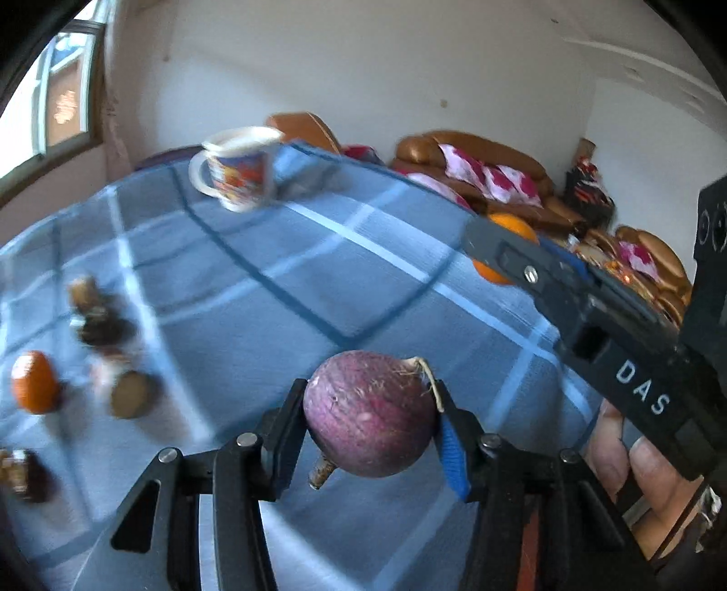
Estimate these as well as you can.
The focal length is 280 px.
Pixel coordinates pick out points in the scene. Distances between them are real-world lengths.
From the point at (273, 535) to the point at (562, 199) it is 405.5 centimetres.
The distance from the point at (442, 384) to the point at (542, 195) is 340.0 centimetres.
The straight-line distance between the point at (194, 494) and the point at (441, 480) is 11.6 centimetres.
